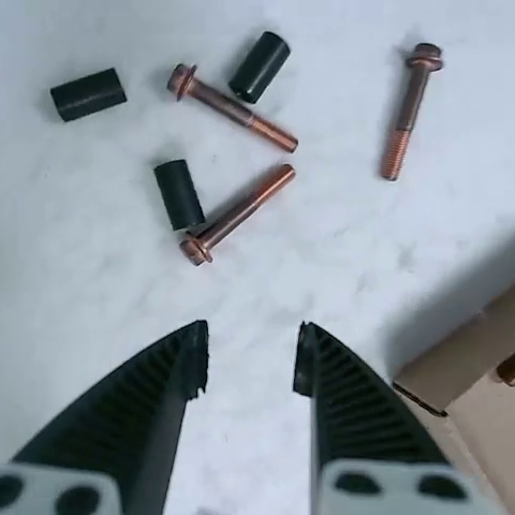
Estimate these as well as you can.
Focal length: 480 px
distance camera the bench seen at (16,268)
246mm
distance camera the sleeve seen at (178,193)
240mm
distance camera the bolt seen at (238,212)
248mm
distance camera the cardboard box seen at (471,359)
242mm
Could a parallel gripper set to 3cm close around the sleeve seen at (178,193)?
yes
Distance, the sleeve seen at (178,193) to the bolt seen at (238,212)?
32mm
